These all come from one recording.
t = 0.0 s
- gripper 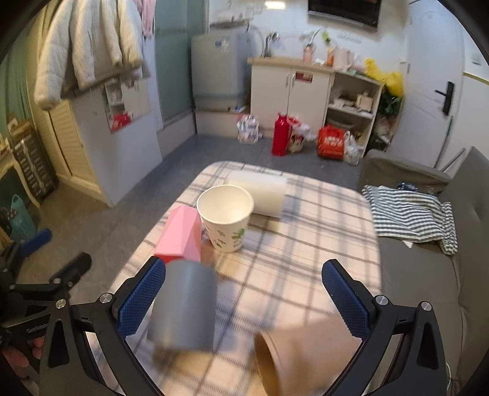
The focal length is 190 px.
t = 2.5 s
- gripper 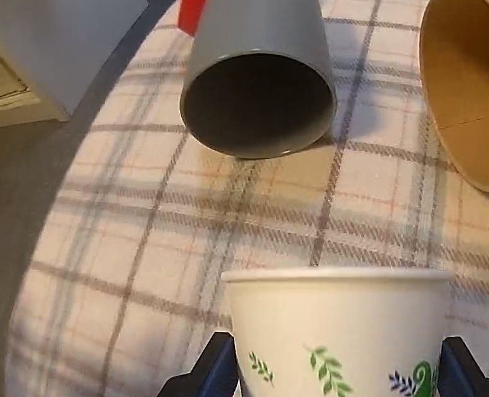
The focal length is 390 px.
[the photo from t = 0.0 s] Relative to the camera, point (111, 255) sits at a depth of 795 mm.
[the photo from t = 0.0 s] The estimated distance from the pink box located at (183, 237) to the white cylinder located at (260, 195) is 133 mm.
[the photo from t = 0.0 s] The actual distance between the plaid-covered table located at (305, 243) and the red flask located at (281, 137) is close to 1290 mm.
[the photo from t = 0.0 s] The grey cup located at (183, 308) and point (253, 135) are 1695 mm apart.
